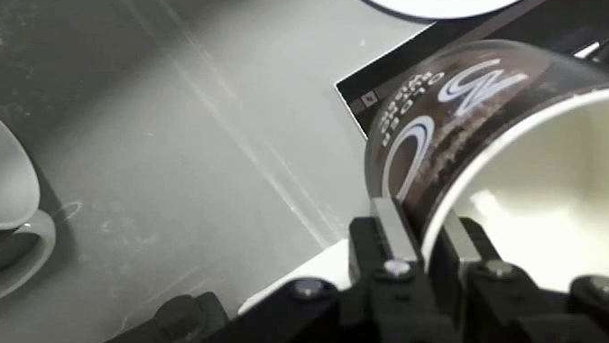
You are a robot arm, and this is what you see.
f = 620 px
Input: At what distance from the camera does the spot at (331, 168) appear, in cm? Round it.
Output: 35 cm
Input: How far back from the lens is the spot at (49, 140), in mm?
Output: 330 mm
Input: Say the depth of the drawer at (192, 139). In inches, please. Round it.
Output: 13 in
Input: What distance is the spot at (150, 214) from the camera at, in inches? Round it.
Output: 14 in
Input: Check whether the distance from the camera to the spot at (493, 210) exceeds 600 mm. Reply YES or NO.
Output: NO
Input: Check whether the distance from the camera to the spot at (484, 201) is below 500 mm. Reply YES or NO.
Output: YES
